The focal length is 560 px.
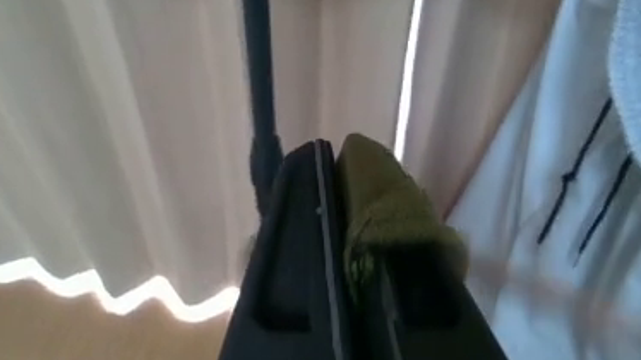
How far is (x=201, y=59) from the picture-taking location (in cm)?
67.6

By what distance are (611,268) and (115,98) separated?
2.065 feet

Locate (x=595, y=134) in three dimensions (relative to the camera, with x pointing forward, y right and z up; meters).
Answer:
(0.464, 0.224, 0.037)

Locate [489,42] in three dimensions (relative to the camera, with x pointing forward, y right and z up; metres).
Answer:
(0.618, 0.184, 0.151)

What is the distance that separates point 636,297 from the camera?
0.425 meters

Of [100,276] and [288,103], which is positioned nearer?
[288,103]

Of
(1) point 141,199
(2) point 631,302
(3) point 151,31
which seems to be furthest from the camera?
(1) point 141,199

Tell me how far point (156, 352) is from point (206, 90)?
2.335 ft

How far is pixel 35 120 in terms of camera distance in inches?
32.32

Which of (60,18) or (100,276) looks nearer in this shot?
(60,18)

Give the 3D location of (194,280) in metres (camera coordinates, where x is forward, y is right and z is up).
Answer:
(1.131, -0.261, -0.206)

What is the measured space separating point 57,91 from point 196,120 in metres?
0.206

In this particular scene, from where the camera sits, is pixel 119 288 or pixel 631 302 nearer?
pixel 631 302

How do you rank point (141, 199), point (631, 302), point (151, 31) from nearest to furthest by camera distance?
point (631, 302), point (151, 31), point (141, 199)

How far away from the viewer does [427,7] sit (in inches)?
23.20

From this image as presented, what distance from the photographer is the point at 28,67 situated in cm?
74.2

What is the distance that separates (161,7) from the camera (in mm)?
633

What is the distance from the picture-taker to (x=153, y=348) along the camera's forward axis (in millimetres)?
1190

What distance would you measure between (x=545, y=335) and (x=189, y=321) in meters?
0.836

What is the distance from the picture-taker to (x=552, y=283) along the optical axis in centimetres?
57.8

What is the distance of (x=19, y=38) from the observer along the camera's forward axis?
27.77 inches

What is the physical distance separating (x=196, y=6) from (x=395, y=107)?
265 mm

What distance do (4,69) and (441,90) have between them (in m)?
0.592
